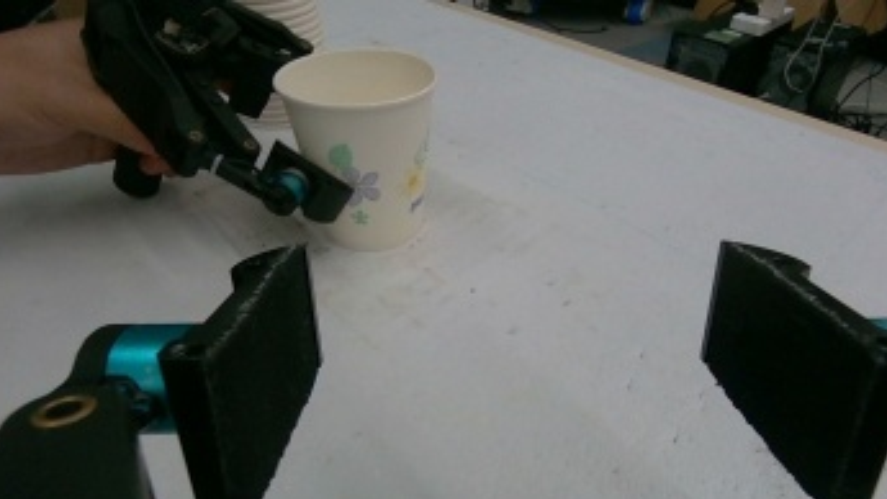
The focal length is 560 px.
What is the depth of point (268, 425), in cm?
8.7
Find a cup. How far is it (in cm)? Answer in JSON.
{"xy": [363, 122], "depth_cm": 23.7}
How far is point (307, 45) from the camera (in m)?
0.30
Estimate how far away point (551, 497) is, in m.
0.19
